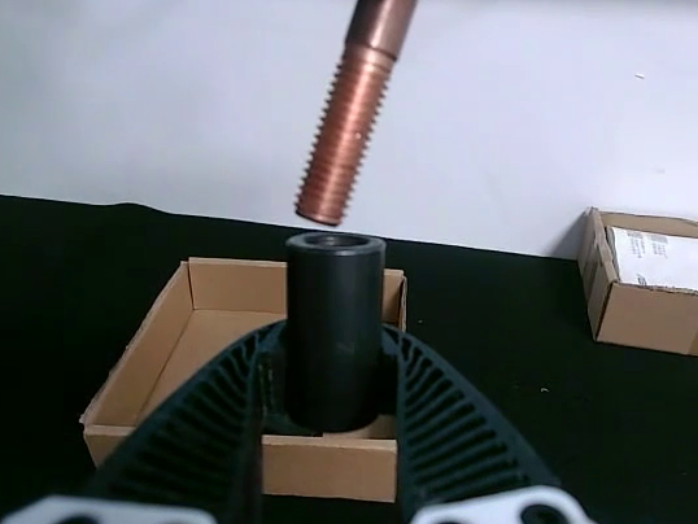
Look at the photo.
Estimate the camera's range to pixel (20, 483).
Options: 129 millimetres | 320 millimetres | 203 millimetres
320 millimetres

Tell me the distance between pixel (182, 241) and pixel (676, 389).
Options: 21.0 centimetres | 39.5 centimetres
39.5 centimetres

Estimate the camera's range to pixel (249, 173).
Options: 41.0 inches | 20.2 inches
20.2 inches

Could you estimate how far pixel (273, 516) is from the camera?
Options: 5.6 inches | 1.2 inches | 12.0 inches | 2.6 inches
12.0 inches

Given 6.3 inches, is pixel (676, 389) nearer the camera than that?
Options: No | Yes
No

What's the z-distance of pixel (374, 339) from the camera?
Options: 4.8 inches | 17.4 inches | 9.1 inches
4.8 inches

